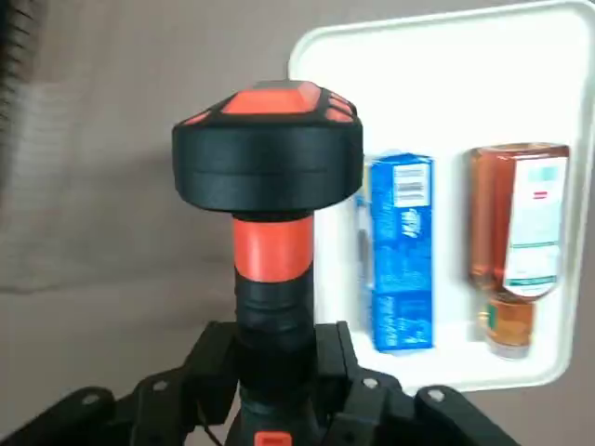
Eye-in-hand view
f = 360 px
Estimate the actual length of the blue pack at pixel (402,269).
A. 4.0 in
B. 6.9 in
B

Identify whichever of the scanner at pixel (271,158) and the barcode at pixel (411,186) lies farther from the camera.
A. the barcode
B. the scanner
A

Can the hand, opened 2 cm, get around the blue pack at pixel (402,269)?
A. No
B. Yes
A

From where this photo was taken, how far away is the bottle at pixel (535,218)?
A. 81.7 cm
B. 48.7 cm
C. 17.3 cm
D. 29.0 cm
D

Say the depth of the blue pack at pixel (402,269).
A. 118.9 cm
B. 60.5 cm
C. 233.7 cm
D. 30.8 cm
D

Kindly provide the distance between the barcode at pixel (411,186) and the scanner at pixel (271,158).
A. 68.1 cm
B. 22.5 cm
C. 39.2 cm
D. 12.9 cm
B

